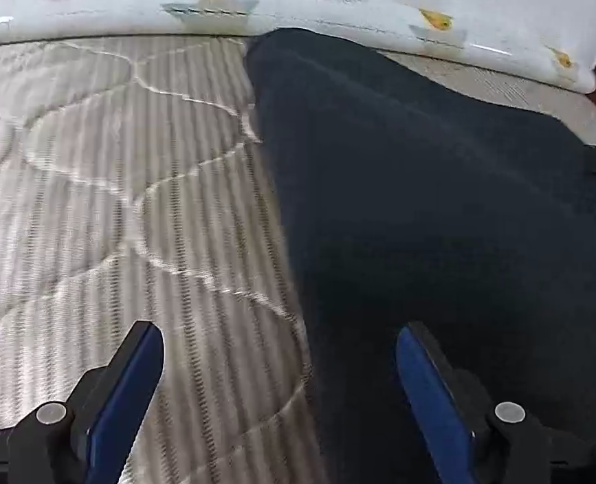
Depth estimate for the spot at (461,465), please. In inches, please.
2.8 in.
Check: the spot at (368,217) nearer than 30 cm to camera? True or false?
True.
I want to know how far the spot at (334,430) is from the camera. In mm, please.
It's about 134 mm away.
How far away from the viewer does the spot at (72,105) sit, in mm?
It's 240 mm away.
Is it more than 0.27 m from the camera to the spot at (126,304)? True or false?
False.
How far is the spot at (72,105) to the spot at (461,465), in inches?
Around 11.0 in.
